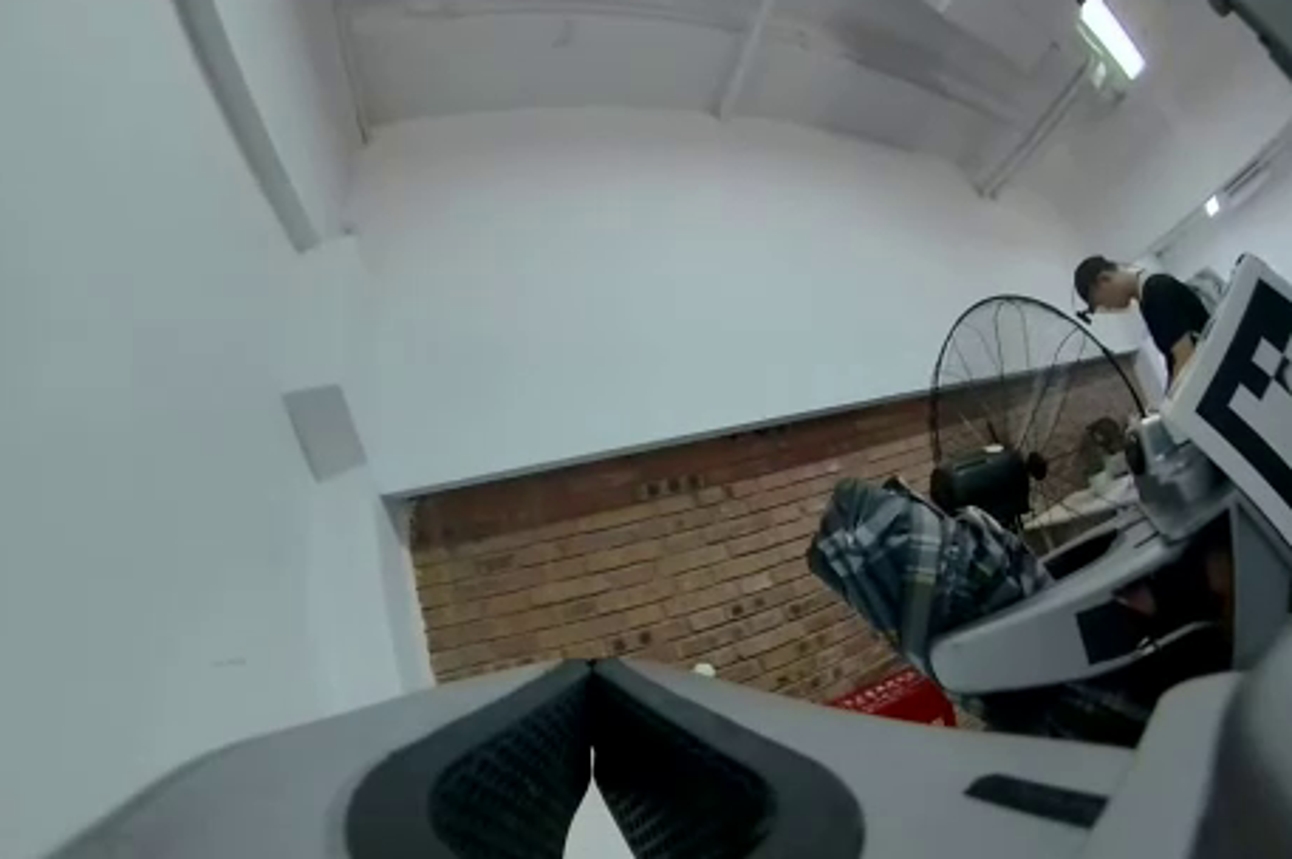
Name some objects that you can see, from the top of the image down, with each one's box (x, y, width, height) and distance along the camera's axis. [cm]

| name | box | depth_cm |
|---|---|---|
| plaid shirt | [806, 478, 342, 265] | 14.5 |
| red plastic crate | [831, 667, 125, 59] | 96.5 |

